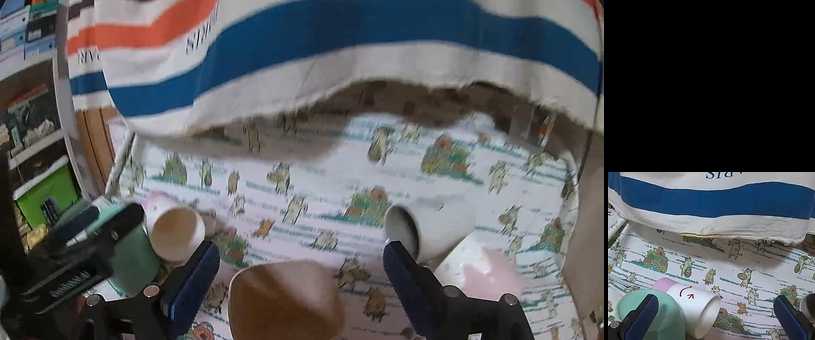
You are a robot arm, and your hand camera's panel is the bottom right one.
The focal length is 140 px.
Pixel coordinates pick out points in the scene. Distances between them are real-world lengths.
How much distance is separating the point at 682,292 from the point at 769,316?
0.725 feet

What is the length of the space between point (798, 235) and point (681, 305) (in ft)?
0.784

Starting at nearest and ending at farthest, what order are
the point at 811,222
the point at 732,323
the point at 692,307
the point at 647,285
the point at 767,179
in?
the point at 692,307
the point at 767,179
the point at 732,323
the point at 811,222
the point at 647,285

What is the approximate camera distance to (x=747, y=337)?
21.6 cm

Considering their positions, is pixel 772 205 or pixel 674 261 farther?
pixel 674 261

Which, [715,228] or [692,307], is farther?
[715,228]

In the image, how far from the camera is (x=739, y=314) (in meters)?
0.276

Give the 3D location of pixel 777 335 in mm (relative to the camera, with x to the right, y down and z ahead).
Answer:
(135, 166, 224)

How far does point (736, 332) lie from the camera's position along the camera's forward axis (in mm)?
225

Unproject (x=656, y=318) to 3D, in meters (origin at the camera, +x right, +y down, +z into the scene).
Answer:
(-0.055, 0.062, 0.117)

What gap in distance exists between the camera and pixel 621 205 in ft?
0.955

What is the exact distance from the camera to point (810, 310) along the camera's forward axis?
0.997 ft

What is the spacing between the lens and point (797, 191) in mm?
192

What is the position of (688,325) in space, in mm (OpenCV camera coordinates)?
(-32, 95, 168)

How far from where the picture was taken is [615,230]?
11.98 inches

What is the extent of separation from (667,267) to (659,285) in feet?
0.475

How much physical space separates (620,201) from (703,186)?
0.233 meters

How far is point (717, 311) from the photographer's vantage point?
0.235 metres

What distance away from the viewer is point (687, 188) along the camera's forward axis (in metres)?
0.273

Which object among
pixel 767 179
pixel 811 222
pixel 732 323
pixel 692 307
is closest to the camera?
pixel 692 307

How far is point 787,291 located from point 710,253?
0.824 ft

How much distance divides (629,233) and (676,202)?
6.97 inches
